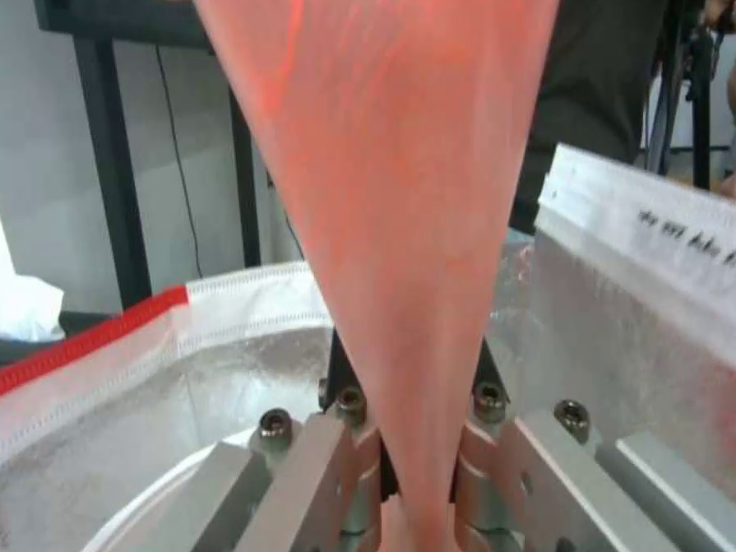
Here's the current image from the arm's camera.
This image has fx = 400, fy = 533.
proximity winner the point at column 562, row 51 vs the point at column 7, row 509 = point at column 7, row 509
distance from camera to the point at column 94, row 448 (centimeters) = 18.0
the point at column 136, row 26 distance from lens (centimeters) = 58.8
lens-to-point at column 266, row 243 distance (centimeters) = 149.3
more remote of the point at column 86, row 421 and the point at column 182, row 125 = point at column 182, row 125
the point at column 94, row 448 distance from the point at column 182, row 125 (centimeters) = 96.9
